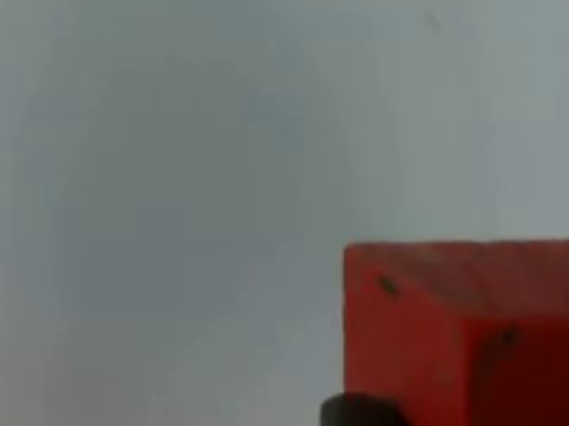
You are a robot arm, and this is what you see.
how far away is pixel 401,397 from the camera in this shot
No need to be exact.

It's about 4 in away.

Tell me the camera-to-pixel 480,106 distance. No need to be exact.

Maybe 13 in.

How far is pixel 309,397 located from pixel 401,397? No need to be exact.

8 in or so.

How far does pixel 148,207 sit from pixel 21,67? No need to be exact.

About 2 in.

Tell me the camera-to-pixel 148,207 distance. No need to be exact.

Roughly 12 in from the viewpoint.

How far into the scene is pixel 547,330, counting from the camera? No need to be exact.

That's 4 in.

